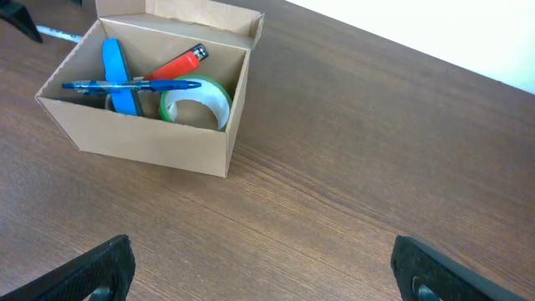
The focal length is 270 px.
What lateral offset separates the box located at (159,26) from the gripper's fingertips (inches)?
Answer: left: 5.6
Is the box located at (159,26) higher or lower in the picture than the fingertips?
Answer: higher
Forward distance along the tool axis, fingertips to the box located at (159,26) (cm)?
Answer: 31.9
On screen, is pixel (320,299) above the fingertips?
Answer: no
